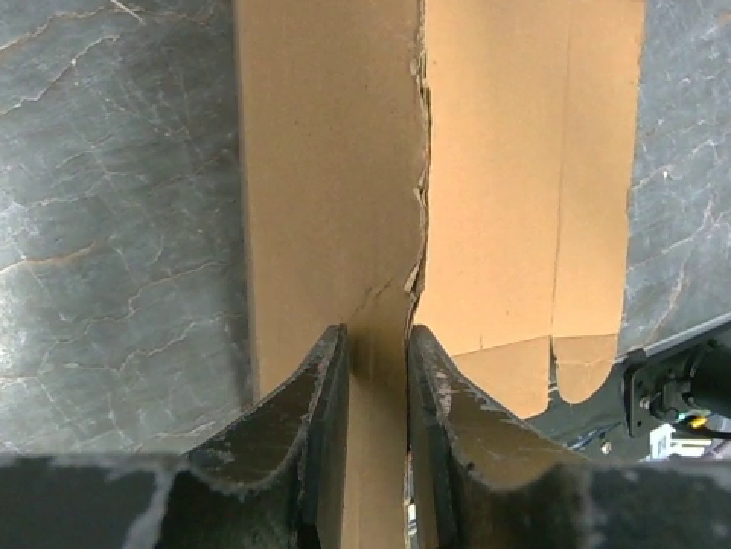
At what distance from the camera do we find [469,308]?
1.400 feet

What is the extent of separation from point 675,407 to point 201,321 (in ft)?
1.460

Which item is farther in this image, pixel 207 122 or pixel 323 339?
pixel 207 122

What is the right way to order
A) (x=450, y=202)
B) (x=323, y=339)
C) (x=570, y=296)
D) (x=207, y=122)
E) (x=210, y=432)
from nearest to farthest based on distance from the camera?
(x=323, y=339), (x=207, y=122), (x=210, y=432), (x=450, y=202), (x=570, y=296)

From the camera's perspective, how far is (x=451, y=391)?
0.099 meters

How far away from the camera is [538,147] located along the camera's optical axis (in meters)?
0.422

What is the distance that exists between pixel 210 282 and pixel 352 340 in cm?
20.5

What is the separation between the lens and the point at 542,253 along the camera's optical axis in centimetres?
44.7

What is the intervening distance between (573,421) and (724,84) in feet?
1.058

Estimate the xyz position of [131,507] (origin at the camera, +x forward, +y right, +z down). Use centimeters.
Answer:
(3.4, -1.3, 1.3)

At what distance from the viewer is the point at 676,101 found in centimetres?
48.2

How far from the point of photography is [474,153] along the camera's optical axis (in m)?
0.399

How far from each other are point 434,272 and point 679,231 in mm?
261

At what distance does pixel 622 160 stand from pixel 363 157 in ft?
1.263

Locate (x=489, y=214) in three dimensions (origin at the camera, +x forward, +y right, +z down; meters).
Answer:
(0.415, 0.087, -0.042)

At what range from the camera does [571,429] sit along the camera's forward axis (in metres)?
0.504

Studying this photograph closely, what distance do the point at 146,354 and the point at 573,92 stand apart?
1.109 ft

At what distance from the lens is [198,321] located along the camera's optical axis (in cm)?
34.1

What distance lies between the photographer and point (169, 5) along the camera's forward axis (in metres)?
0.298

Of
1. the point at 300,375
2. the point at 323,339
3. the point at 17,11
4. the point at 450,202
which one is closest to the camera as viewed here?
the point at 300,375

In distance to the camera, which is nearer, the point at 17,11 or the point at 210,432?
the point at 17,11

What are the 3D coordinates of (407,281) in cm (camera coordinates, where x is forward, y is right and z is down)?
(13.7, 1.0, 0.2)
